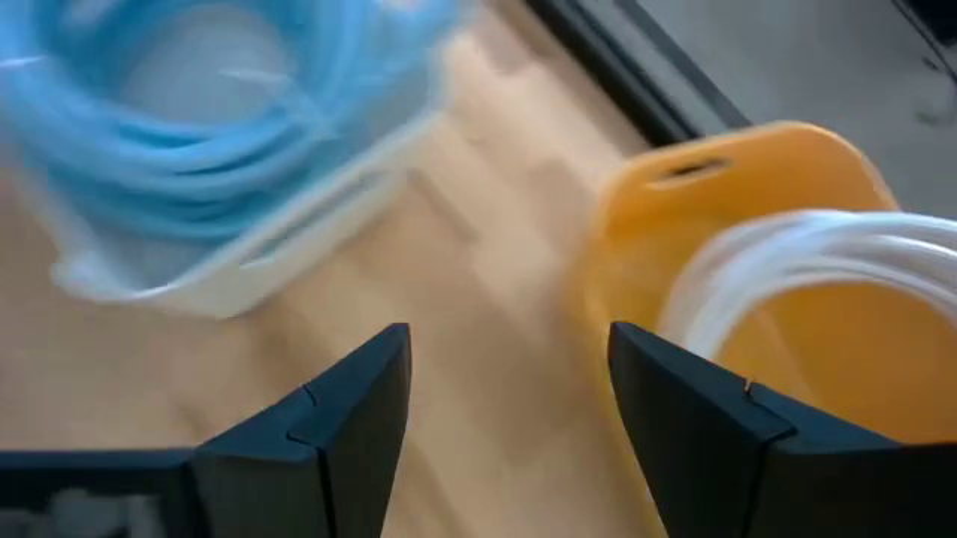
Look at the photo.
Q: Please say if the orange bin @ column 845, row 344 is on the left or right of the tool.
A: Should be right.
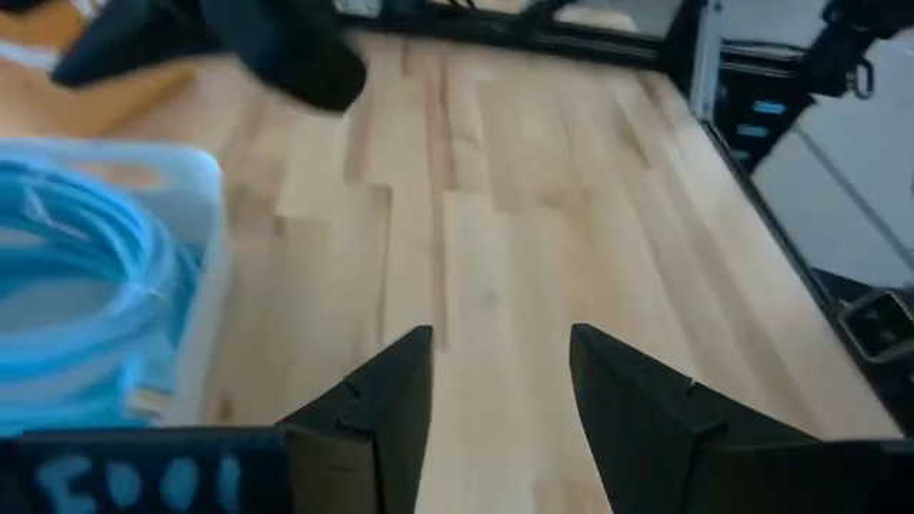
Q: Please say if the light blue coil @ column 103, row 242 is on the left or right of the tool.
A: Should be left.
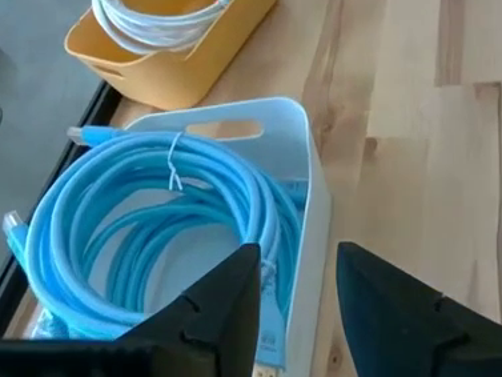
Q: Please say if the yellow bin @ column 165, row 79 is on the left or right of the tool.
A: Should be left.
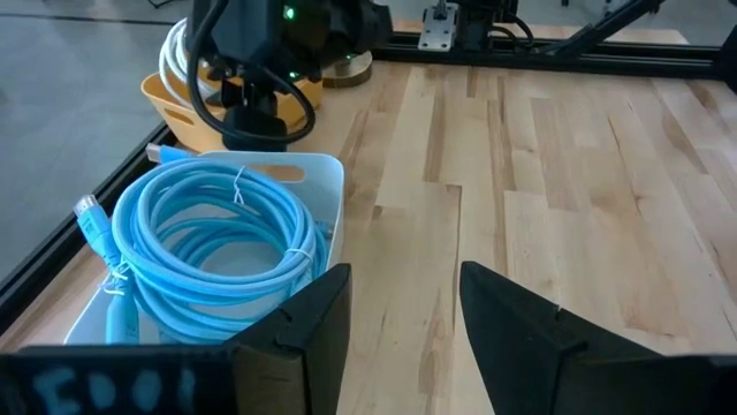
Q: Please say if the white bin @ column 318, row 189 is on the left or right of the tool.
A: Should be left.
